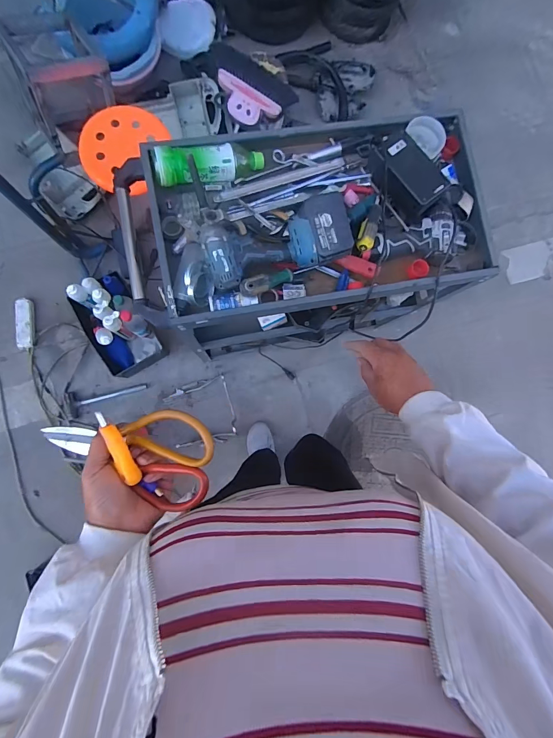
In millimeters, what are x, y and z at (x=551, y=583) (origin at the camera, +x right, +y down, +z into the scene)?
(178, 139, 230)

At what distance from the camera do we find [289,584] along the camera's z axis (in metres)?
0.215

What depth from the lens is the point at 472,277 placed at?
0.740 metres

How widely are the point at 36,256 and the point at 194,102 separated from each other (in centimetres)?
86.5

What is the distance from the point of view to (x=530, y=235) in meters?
1.611

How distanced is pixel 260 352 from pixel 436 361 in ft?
2.443

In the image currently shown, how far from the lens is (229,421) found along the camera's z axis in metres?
1.385

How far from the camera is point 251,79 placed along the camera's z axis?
1.381 metres

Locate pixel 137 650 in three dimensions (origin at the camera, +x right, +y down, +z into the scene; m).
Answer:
(-0.072, 0.145, 0.183)

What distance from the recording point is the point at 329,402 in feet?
4.612

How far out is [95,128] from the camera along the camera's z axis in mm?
1138

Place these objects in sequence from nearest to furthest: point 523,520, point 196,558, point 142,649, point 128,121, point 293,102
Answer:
point 142,649, point 196,558, point 523,520, point 128,121, point 293,102

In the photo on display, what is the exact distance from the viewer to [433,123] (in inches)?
28.51

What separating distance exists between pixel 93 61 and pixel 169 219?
875 mm

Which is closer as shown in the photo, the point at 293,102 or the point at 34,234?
the point at 34,234

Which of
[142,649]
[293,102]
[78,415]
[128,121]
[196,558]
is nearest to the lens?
[142,649]

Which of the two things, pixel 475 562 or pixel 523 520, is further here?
pixel 523 520

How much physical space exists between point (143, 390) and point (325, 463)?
785 mm

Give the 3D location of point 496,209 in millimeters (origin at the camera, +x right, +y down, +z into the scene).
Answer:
(1027, -742, 1654)

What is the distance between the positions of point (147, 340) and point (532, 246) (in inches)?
67.36

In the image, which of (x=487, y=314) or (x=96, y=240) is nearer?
(x=96, y=240)

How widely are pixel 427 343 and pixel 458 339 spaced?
0.133 metres

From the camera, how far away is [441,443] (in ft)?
1.280
